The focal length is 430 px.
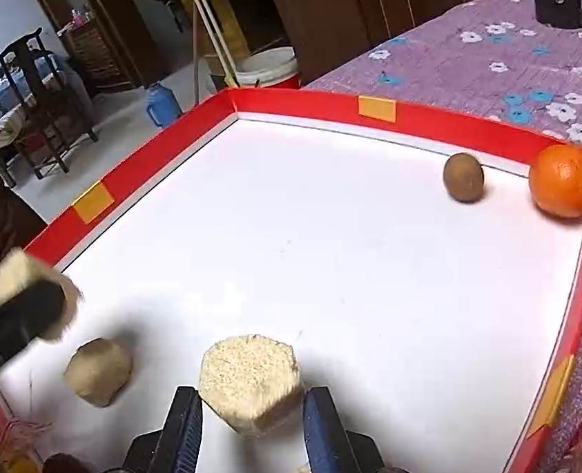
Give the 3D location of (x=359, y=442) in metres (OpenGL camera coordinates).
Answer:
(0.017, -0.046, -0.089)

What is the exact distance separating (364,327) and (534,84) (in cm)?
26.1

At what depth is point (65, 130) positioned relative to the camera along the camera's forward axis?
2840mm

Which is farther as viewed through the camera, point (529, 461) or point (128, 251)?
point (128, 251)

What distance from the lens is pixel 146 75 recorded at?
341.4 cm

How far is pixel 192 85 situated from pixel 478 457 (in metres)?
3.17

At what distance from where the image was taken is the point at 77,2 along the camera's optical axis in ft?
11.48

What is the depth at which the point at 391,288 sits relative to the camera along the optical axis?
17.0 centimetres

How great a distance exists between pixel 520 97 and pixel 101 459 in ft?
1.12

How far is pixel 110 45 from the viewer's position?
328.7 centimetres

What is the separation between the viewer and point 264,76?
1822mm

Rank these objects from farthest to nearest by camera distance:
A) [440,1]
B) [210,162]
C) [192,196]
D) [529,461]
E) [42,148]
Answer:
[42,148], [440,1], [210,162], [192,196], [529,461]

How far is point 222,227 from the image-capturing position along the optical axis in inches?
8.91

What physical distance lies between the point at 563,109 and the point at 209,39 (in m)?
2.07

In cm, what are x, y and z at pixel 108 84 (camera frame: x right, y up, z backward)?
(-172.7, 153.7, -370.6)

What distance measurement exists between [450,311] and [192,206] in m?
0.16

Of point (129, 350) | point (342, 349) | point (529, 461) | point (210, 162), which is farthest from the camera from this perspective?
point (210, 162)

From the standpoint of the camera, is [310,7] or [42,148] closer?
[310,7]

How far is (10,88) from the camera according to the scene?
7.916 ft

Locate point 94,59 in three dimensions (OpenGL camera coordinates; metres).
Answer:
(-1.839, 1.785, -3.560)

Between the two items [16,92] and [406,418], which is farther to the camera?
[16,92]

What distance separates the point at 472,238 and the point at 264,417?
12.3cm

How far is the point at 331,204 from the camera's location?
21.9 centimetres
